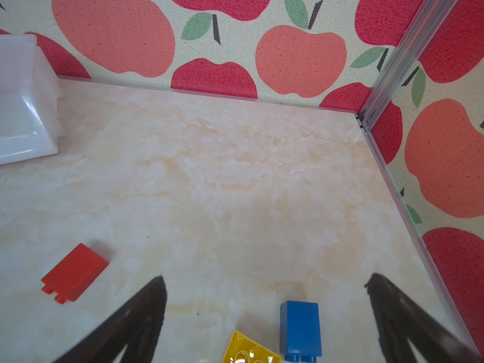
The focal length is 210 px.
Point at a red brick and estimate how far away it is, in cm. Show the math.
Location: (74, 272)
Opposite edges: (60, 262), (87, 287)
Apparent size = √((87 − 60)² + (287 − 262)²) = 37 px
True size ≈ 3.6 cm
Distance from the camera = focal length × true size / apparent size = 210 × 3.6 / 37 = 20.4 cm
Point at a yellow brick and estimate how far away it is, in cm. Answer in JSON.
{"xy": [250, 348], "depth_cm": 18.7}
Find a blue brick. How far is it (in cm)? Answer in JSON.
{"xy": [301, 327], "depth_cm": 19.5}
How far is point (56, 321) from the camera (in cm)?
19.1
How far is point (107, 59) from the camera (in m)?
0.401
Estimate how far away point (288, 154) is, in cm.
36.8
